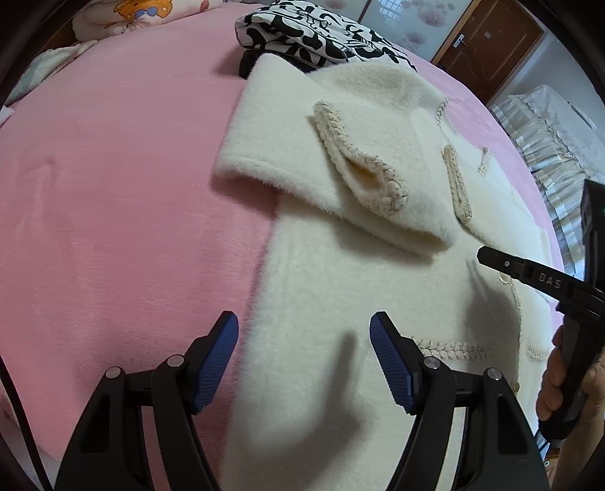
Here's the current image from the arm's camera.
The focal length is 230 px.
* **pink bedspread in view:** yes
